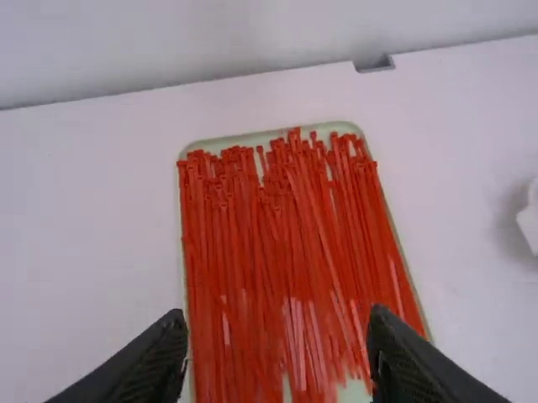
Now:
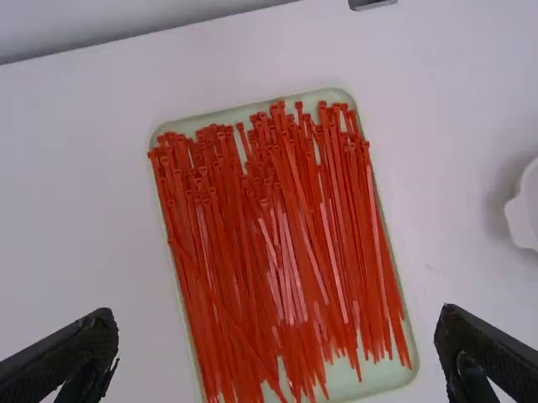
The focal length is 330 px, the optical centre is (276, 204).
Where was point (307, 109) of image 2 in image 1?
[320, 137]
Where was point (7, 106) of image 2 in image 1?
[67, 127]
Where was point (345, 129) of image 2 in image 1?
[354, 154]
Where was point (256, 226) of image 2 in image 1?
[269, 230]
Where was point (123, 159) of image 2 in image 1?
[153, 170]
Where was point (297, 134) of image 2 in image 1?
[310, 155]
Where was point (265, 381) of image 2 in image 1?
[265, 401]
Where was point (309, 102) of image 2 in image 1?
[322, 132]
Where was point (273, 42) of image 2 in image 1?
[292, 90]
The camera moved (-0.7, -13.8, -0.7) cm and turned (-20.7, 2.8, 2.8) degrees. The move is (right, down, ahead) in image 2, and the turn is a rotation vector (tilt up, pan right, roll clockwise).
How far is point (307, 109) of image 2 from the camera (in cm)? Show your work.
In image 1: (320, 137)
Lens distortion: small
Corrected for the turn = (320, 137) rotated by (20.7, -2.8, -2.8) degrees = (302, -5)
Disparity in y = -5 - 109 = -114 px
Pixels from centre = -5 - 204 = -209 px
Depth = (focal length * move down - pixels from centre * move ahead) / disparity = (330 * (-13.8) - (-209) * (-0.7)) / (-114) = (-4554 - 146.3) / (-114) = -4700.3 / (-114) = 41.2 cm
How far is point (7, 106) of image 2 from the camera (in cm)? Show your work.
In image 1: (67, 127)
Lens distortion: small
Corrected for the turn = (67, 127) rotated by (20.7, -2.8, -2.8) degrees = (-2, -9)
Disparity in y = -9 - 106 = -115 px
Pixels from centre = -9 - 204 = -213 px
Depth = (focal length * move down - pixels from centre * move ahead) / disparity = (330 * (-13.8) - (-213) * (-0.7)) / (-115) = (-4554 - 149.1) / (-115) = -4703.1 / (-115) = 40.9 cm
